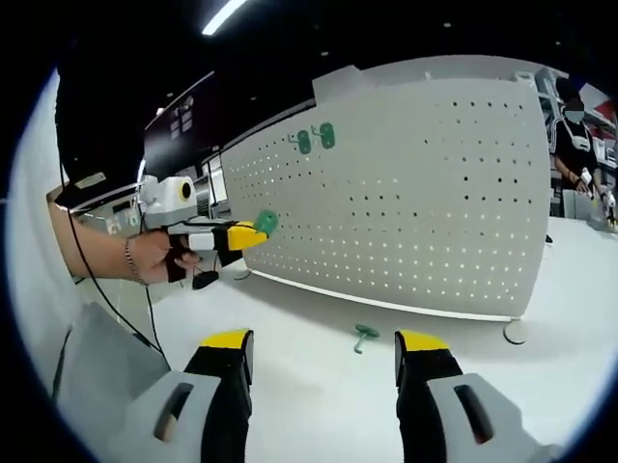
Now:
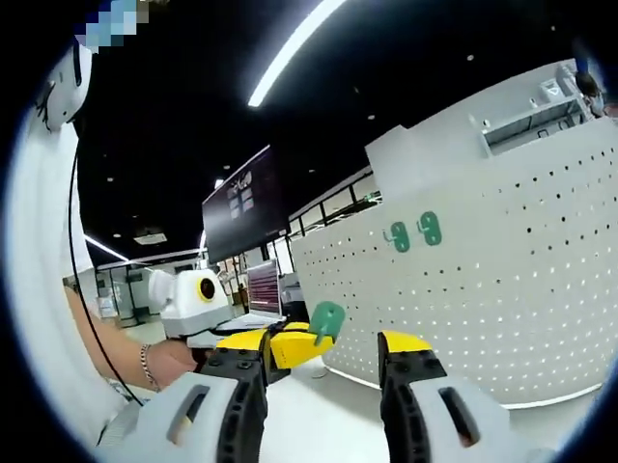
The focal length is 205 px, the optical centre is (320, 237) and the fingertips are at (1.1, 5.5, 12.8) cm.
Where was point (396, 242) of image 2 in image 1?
[300, 146]
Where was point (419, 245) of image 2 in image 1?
[317, 148]
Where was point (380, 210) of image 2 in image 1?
[291, 122]
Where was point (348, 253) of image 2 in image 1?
[264, 157]
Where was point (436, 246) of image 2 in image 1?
[331, 149]
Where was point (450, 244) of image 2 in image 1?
[345, 150]
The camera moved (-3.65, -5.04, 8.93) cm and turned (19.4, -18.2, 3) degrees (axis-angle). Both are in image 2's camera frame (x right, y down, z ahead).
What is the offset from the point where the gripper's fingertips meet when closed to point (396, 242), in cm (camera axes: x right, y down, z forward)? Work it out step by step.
Same point in image 1: (300, 146)
Lens distortion: too large to triangulate
Depth by eye ≈ 28.8 cm
Right of the camera ≈ 11.2 cm
Down from the camera ≈ 0.8 cm
Offset = (right, down, depth) − fingertips = (11.2, 0.8, 28.8) − (1.1, 5.5, 12.8) = (10.1, -4.7, 16.0) cm
Is that point where the fingertips would close? no
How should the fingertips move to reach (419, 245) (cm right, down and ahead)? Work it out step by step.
Same point in image 1: (317, 148)
Lens distortion: too large to triangulate
Depth by eye ≈ 25.9 cm
Right of the camera ≈ 13.6 cm
Down from the camera ≈ 1.1 cm
Offset = (right, down, depth) − fingertips = (13.6, 1.1, 25.9) − (1.1, 5.5, 12.8) = (12.5, -4.4, 13.1) cm
Is that point where the fingertips would close? no
